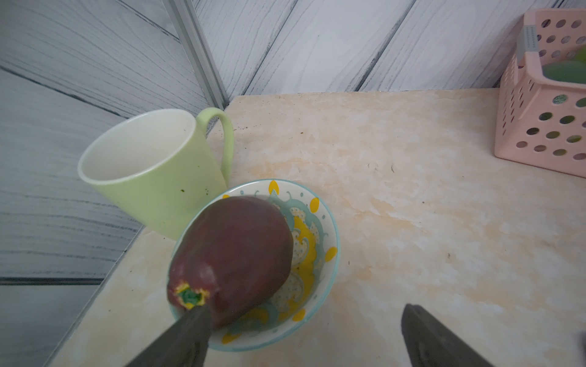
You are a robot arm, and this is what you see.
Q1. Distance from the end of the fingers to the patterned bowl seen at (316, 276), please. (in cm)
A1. roughly 6.0 centimeters

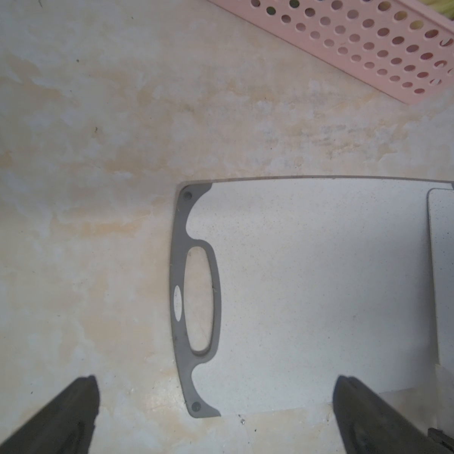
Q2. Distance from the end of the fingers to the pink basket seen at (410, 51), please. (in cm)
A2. roughly 27.8 centimeters

